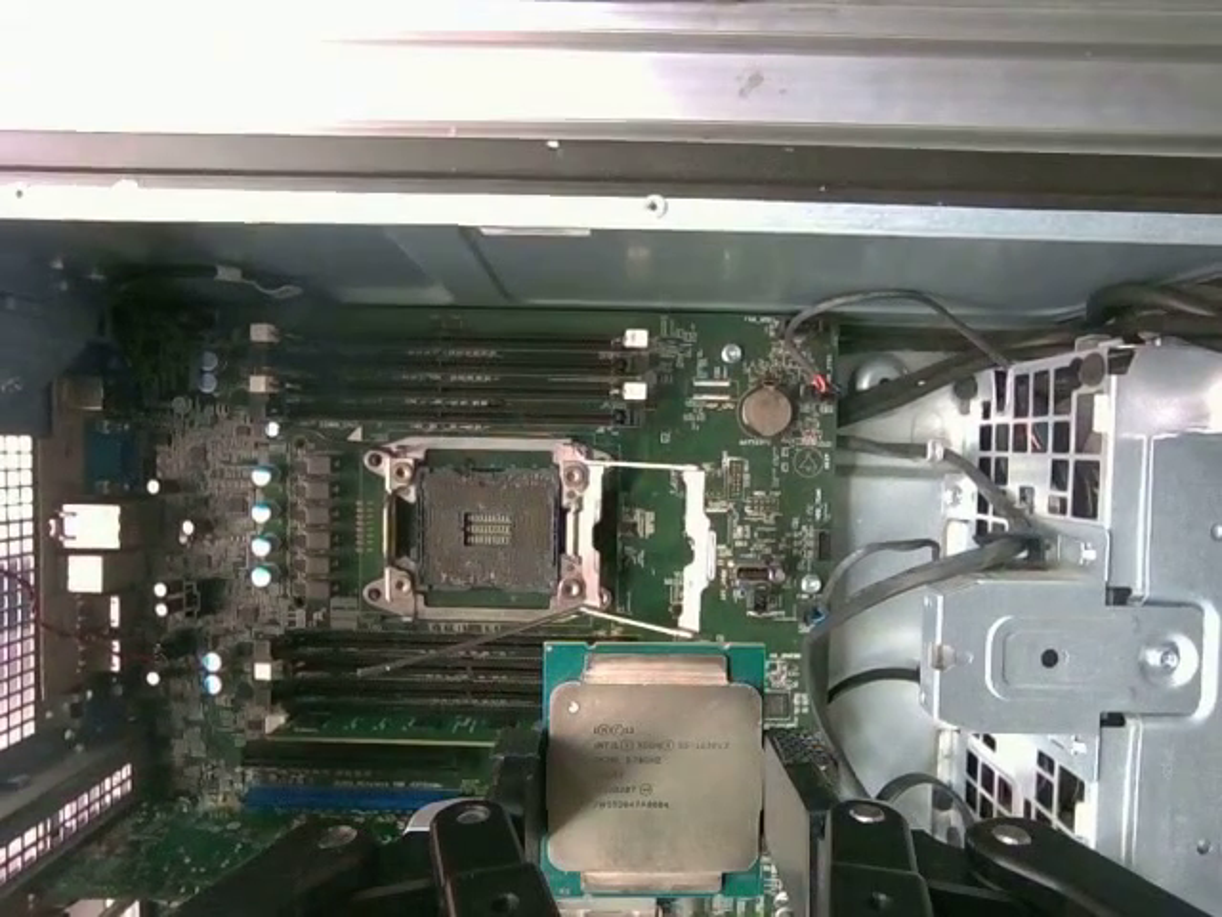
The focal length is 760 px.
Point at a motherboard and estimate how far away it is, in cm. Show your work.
Position in the image: (396, 491)
Opposite edges: (141, 600), (807, 617)
Size in pixels = sqrt((807 - 141)^2 + (617 - 600)^2) = 666 px
Real size: about 28.0 cm
Depth = focal length * real size / size in pixels = 760 * 28.0 / 666 = 32.0 cm
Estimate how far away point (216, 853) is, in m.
0.273
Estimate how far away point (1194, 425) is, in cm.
23.5
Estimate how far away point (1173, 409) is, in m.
0.235
